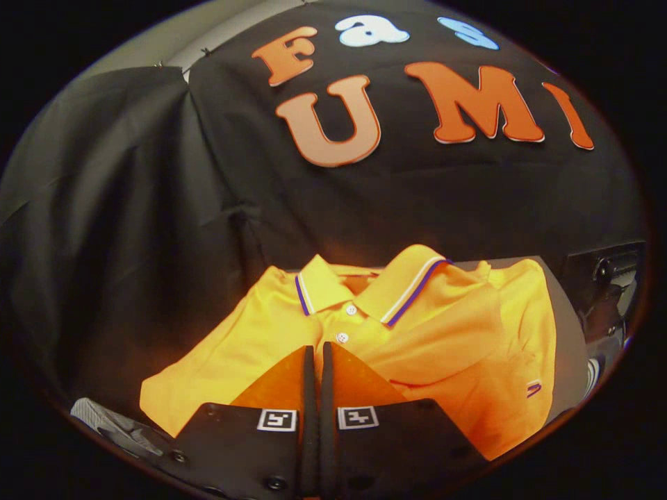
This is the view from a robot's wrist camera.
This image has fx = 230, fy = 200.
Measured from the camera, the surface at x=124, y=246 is 0.52 meters away.
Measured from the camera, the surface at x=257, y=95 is 0.69 meters away.
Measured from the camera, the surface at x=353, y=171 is 0.74 meters away.
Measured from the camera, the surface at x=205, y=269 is 0.77 meters away.
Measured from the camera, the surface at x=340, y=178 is 0.77 meters away.
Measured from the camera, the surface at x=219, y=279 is 0.82 meters away.
